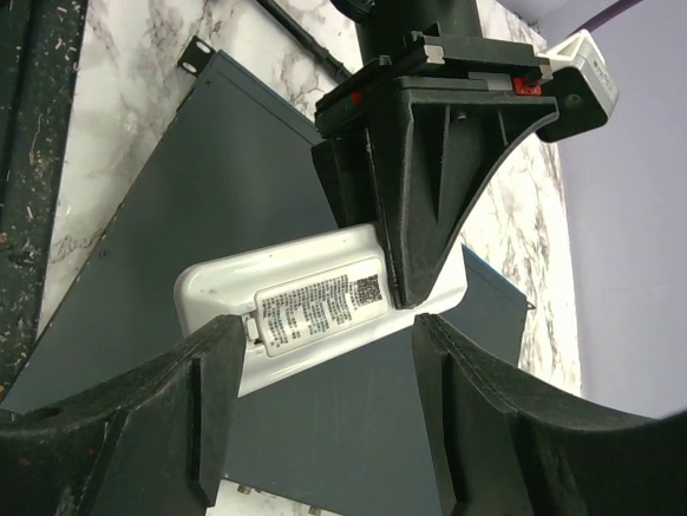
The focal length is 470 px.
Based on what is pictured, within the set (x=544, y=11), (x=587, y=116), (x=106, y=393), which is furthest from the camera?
(x=544, y=11)

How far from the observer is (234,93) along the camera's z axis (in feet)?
1.205

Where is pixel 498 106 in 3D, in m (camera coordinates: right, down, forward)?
(0.066, -0.064, 0.196)

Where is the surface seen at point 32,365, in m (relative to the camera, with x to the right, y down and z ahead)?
(-0.173, 0.060, 0.256)

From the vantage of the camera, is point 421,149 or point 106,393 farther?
point 421,149

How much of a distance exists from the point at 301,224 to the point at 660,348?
558 millimetres

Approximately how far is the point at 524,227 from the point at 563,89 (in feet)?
1.526

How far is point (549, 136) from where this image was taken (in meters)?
0.264

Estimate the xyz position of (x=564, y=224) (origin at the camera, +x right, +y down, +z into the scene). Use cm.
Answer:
(36.3, -5.4, 75.4)

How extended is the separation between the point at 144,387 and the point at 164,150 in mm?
274

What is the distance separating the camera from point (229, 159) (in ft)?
1.165

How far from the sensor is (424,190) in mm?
188

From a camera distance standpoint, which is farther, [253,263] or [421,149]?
[421,149]

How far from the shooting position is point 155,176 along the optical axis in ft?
1.043

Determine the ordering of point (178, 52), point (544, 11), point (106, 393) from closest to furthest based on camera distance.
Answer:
point (106, 393)
point (178, 52)
point (544, 11)

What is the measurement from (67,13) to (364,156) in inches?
11.92

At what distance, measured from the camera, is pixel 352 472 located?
370 mm

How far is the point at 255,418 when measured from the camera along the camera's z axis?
32.9cm

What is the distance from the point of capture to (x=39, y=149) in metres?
0.332

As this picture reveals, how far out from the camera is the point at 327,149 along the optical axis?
0.705ft

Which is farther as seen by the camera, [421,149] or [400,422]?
[400,422]

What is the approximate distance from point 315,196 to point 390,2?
0.214m

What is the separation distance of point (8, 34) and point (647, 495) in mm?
419
